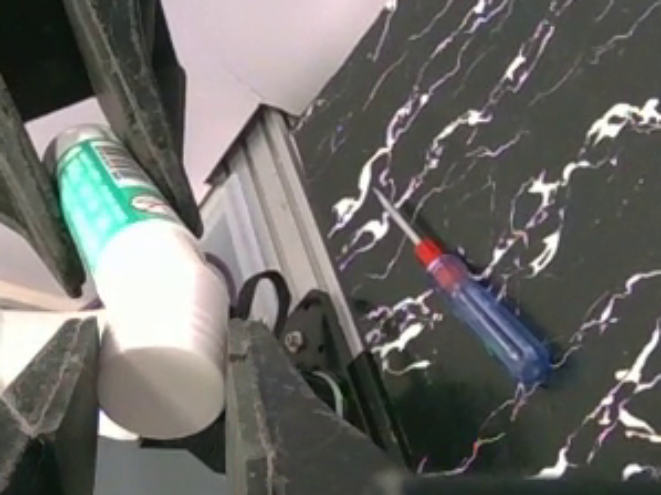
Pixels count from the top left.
Query: Check if the spot at pixel (421, 308) is closer to camera than the spot at pixel (533, 392). Reply YES or NO.
Result: NO
Query: Range to the spot at pixel (71, 250)?
Result: 19.1 cm
Query: Looking at this photo, what's the depth of the spot at pixel (69, 241)?
Result: 19.0 cm
Query: Not the pixel distance, the real one: how far is the spot at pixel (235, 69) from the spot at pixel (71, 250)?
Result: 61.8 cm
Query: the spot at pixel (531, 414) or the spot at pixel (235, 69) nearer to camera
Result: The spot at pixel (531, 414)
Query: For this image, determine the depth of the spot at pixel (284, 465).
Result: 8.6 cm
